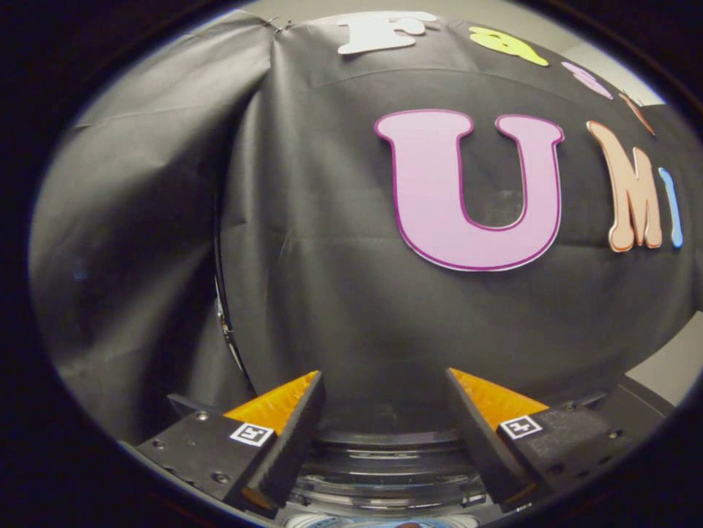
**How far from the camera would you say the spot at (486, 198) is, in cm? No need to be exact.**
30 cm

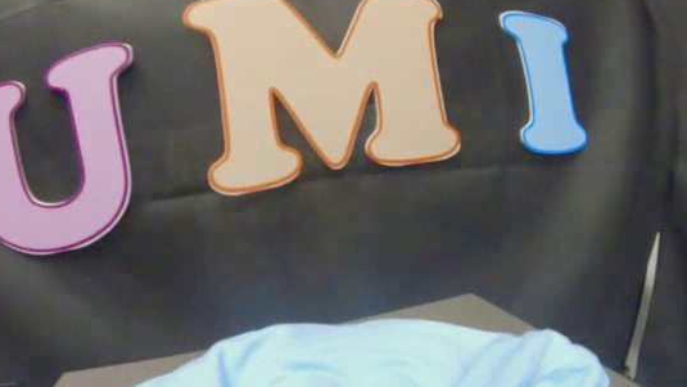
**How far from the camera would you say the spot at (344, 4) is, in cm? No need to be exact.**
52 cm

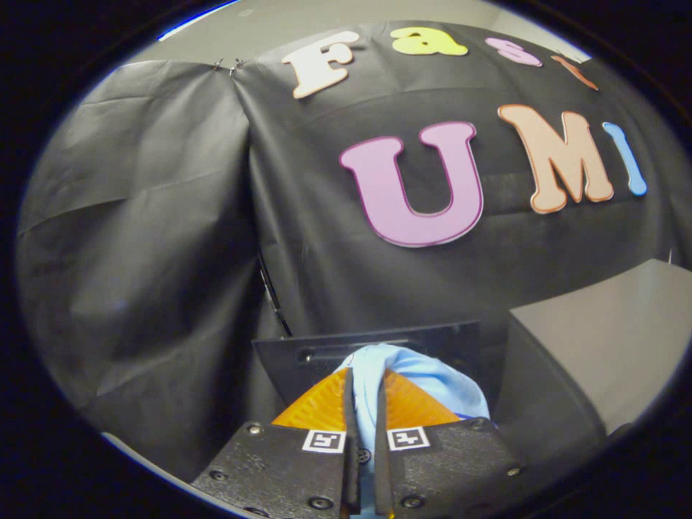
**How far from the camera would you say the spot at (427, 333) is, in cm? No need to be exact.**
27 cm

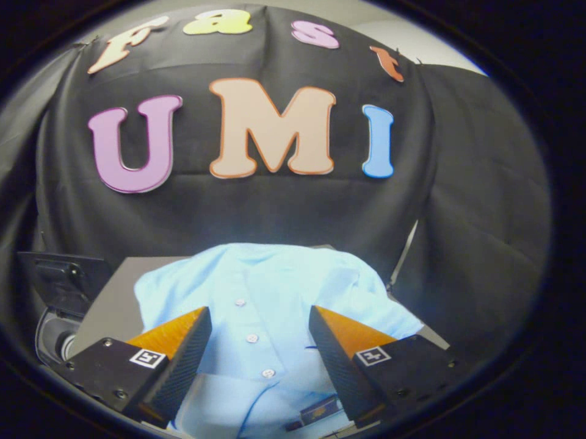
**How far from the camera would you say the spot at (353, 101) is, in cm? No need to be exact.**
50 cm

